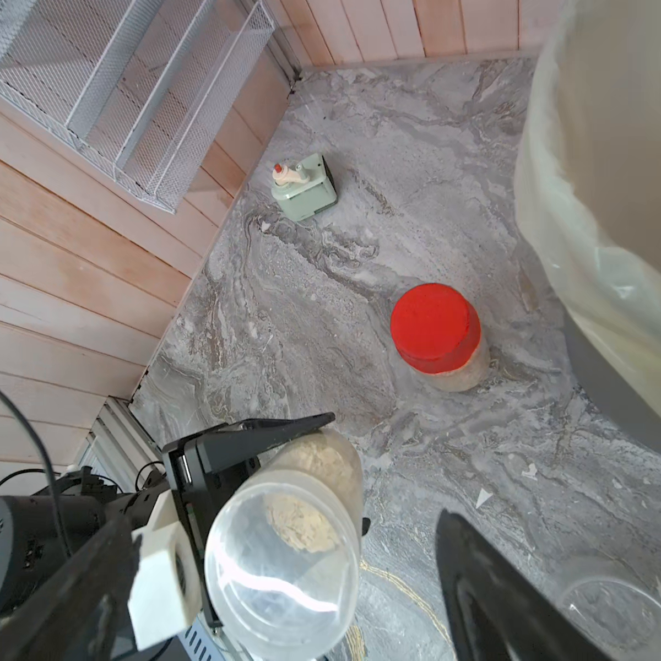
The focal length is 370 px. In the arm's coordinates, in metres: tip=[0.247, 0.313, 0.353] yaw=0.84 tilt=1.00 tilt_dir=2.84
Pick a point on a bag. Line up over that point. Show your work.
Bag: pixel (650, 189)
Spot straight below the gripper: (482, 511)
Gap right in the image ≈ 0.144 m
Gap up in the image ≈ 0.168 m
Image right, in the arm's axes = (cos(yaw), sin(yaw)) = (cos(0.84), sin(0.84)) = (0.667, 0.745)
Image up, in the arm's axes = (-sin(yaw), cos(yaw)) = (-0.745, 0.667)
Move = gap right · image right + gap up · image up = 0.144 · (0.667, 0.745) + 0.168 · (-0.745, 0.667) = (-0.029, 0.219) m
New position = tip + move = (0.247, 0.313) + (-0.029, 0.219) = (0.218, 0.532) m
Distance to move = √((-0.029)² + 0.219²) = 0.221 m
Lined up before the move (within 0.02 m)? 0.221 ≥ 0.02, so no
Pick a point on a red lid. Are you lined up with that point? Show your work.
Red lid: pixel (433, 315)
Spot straight below the gripper: (482, 511)
Gap right in the image ≈ 0.006 m, ignoring height (the point only appears left of the landing spot because of the viewpoint)
Gap up in the image ≈ 0.140 m
Image right, in the arm's axes = (cos(yaw), sin(yaw)) = (cos(0.84), sin(0.84)) = (0.667, 0.745)
Image up, in the arm's axes = (-sin(yaw), cos(yaw)) = (-0.745, 0.667)
Move = gap right · image right + gap up · image up = 0.006 · (0.667, 0.745) + 0.140 · (-0.745, 0.667) = (-0.100, 0.098) m
New position = tip + move = (0.247, 0.313) + (-0.100, 0.098) = (0.147, 0.411) m
Distance to move = √((-0.100)² + 0.098²) = 0.140 m
Lined up (within 0.02 m)? 0.140 ≥ 0.02, so no
